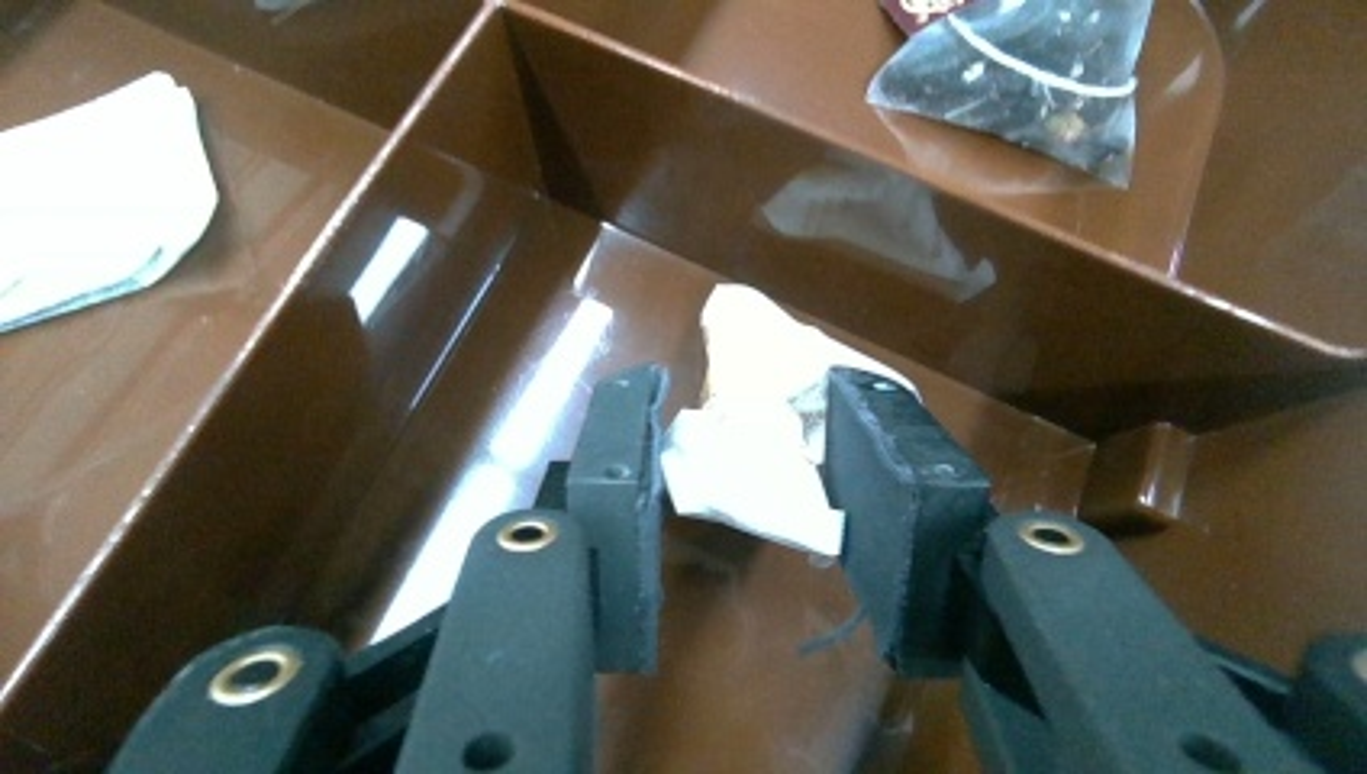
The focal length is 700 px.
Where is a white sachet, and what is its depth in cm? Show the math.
Pixel: (98, 195)
Edges: (64, 115), (125, 296)
Size in the image = √((125 - 64)² + (296 - 115)²) = 191 px
Physical size ≈ 3.7 cm
Distance = focal length · physical size / size in the image = 700 · 3.7 / 191 = 13.6 cm
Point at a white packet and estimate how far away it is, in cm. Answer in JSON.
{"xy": [749, 469], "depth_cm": 8.5}
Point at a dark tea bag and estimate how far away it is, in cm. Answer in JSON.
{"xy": [1030, 82], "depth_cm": 13.2}
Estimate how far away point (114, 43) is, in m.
0.145
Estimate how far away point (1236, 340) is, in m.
0.090
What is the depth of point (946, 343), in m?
0.122
